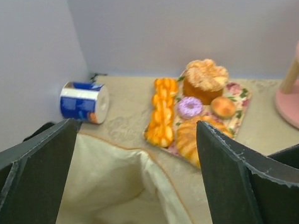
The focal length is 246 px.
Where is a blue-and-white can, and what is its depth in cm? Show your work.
Location: (85, 102)
Endpoints: (59, 97), (109, 105)
Size in the image = sqrt((109 - 59)**2 + (105 - 97)**2) = 51 px
True size ~ 13.8 cm
Distance from the camera = focal length * true size / size in the image = 246 * 13.8 / 51 = 66.6 cm
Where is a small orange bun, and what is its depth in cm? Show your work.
Location: (223, 107)
Endpoints: (214, 99), (232, 116)
Size in the image = sqrt((232 - 214)**2 + (116 - 99)**2) = 25 px
True size ~ 6.5 cm
Distance from the camera = focal length * true size / size in the image = 246 * 6.5 / 25 = 64.0 cm
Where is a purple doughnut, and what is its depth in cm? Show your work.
Location: (189, 107)
Endpoints: (178, 112), (201, 101)
Size in the image = sqrt((201 - 178)**2 + (112 - 101)**2) = 25 px
True size ~ 6.9 cm
Distance from the camera = focal length * true size / size in the image = 246 * 6.9 / 25 = 67.9 cm
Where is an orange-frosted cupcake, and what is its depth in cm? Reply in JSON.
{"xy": [204, 79], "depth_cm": 65.6}
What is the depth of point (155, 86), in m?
0.720
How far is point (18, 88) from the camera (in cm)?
46.9
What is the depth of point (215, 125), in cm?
60.4
